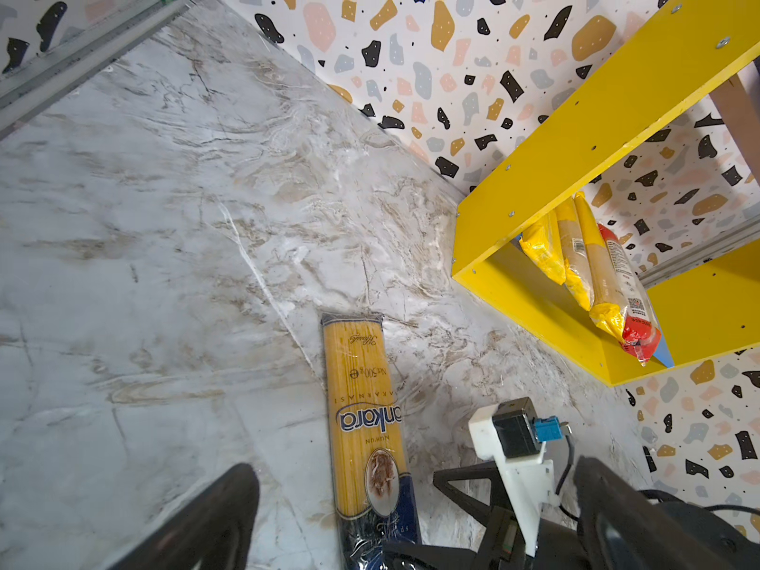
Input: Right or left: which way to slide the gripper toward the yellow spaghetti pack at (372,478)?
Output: Left, no doubt.
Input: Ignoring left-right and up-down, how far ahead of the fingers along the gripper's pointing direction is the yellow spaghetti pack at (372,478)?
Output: Close to 0.145 meters.
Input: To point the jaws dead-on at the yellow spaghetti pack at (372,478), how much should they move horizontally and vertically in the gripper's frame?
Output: It's 0.042 meters to the left and 0.195 meters down.
